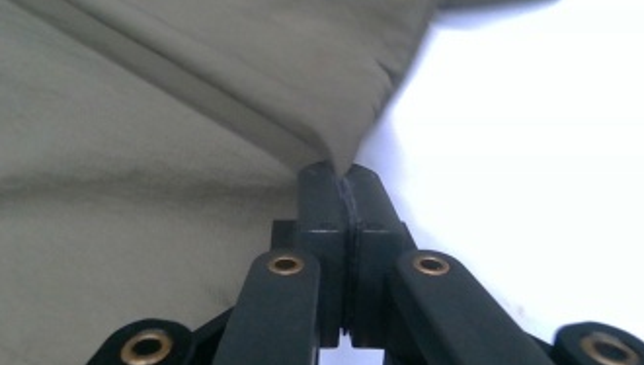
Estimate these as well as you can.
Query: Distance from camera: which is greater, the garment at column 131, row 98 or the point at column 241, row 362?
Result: the garment at column 131, row 98
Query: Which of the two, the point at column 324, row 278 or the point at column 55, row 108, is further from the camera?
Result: the point at column 55, row 108
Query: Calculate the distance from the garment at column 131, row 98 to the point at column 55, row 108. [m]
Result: 0.030 m
